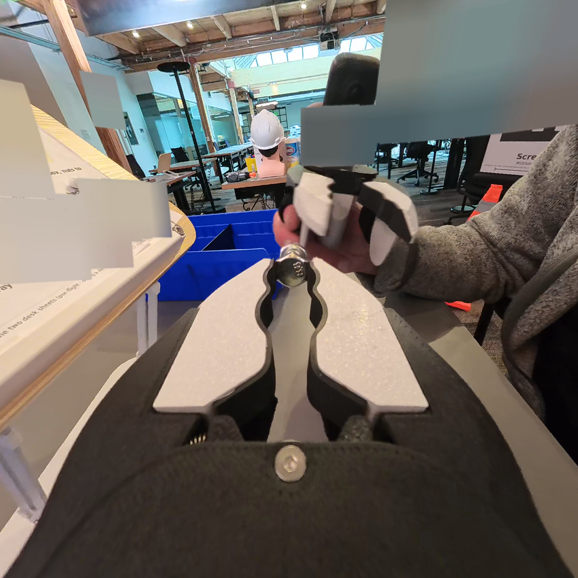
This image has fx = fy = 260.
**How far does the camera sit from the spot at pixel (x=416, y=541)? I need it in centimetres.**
4.1

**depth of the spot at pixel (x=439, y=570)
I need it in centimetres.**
3.8

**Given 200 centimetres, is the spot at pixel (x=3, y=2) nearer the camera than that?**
No

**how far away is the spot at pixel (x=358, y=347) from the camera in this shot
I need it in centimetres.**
7.8

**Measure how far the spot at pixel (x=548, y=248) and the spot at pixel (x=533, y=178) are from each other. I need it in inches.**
3.5

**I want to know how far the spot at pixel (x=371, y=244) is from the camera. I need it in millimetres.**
226

